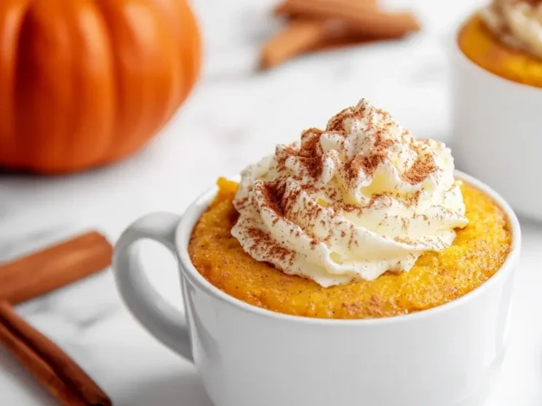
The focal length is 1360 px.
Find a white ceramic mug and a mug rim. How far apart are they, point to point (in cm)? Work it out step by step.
White ceramic mug: at (328, 359), depth: about 35.0 cm
Mug rim: at (374, 321), depth: about 34.6 cm
Difference in the image plane: about 1.5 cm
Depth difference = 35.0 - 34.6 = 0.4 cm
Straight-line distance = sqrt(difference in the image plane^2 + depth difference^2) = sqrt(1.5^2 + 0.4^2) = 1.6 cm
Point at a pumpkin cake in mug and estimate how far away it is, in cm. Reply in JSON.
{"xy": [351, 224], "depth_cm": 36.2}
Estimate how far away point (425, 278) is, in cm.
36.2
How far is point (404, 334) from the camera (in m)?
0.349
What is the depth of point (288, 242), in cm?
36.5
